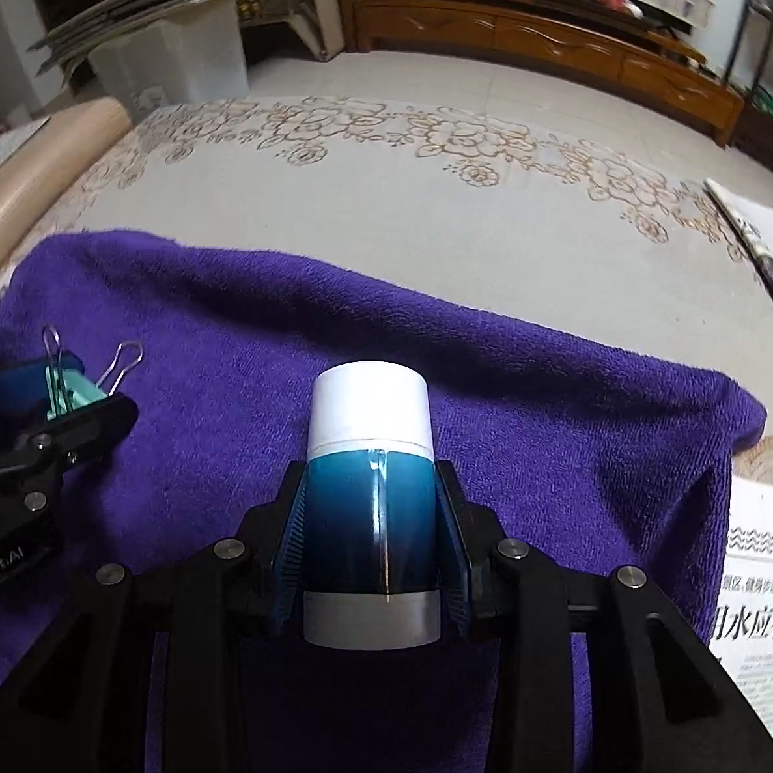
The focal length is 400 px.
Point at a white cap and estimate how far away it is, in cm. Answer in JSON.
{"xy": [363, 404], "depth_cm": 10.3}
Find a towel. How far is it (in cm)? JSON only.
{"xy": [598, 451], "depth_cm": 12.0}
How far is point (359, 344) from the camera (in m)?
0.137
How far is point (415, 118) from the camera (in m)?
0.251
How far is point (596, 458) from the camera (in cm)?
12.0
